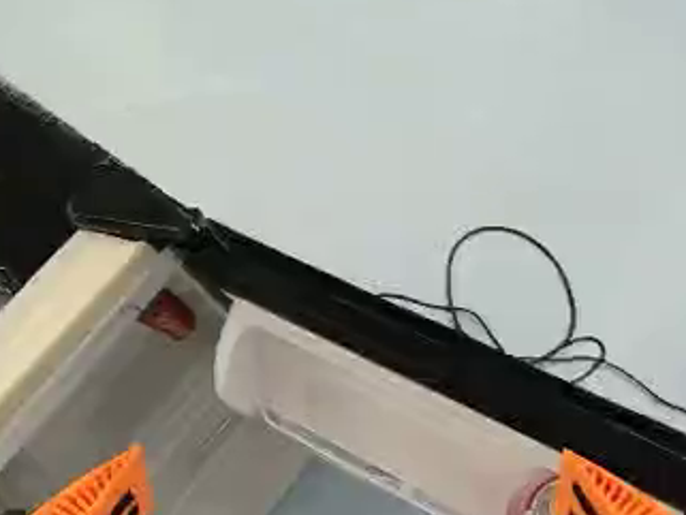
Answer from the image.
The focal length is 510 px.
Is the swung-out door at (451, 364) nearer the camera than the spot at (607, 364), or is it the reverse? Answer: The swung-out door at (451, 364)
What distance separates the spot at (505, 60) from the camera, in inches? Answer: About 57 in
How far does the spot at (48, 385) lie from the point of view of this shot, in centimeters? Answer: About 34 cm
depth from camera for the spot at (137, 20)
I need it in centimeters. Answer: About 177 cm
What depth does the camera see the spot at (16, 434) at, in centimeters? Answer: About 34 cm
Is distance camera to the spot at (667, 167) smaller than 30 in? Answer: No
